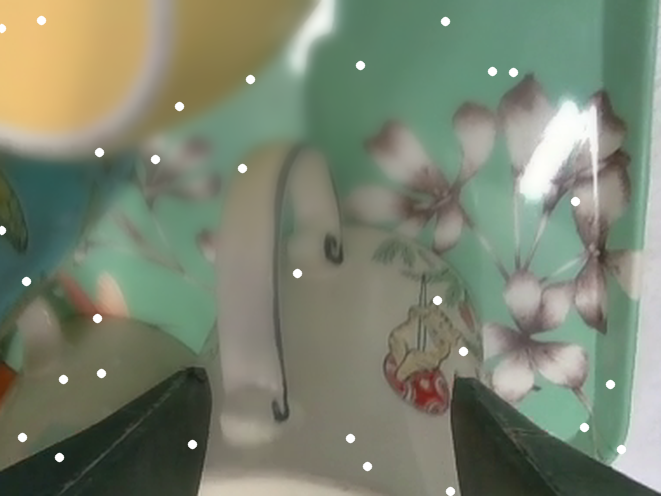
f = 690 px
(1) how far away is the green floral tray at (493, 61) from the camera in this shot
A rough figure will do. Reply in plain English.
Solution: Along the camera's viewing axis, the green floral tray at (493, 61) is 207 mm out.
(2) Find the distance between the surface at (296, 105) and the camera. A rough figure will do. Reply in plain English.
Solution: The surface at (296, 105) lies at roughly 225 mm from the camera.
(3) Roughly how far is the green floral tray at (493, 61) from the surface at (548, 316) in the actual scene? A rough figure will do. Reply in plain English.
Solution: The green floral tray at (493, 61) and the surface at (548, 316) sit about 98 mm from each other.
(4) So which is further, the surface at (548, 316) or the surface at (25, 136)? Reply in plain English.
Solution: Out of the surface at (548, 316) and the surface at (25, 136), the one further from the camera is the surface at (548, 316).
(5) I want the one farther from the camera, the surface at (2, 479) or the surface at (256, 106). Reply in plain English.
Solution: Comparing how far the surface at (2, 479) and the surface at (256, 106) are from the camera, the farther is the surface at (256, 106).
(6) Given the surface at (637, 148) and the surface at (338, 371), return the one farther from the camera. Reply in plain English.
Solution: Checking the surface at (637, 148) against the surface at (338, 371), the farther from the camera turns out to be the surface at (637, 148).
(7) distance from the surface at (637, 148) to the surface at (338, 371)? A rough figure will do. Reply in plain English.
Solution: The estimated distance from the surface at (338, 371) to the surface at (637, 148) is 117 mm.
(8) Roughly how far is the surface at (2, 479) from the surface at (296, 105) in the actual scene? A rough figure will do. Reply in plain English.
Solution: The distance of the surface at (2, 479) from the surface at (296, 105) is about 160 mm.
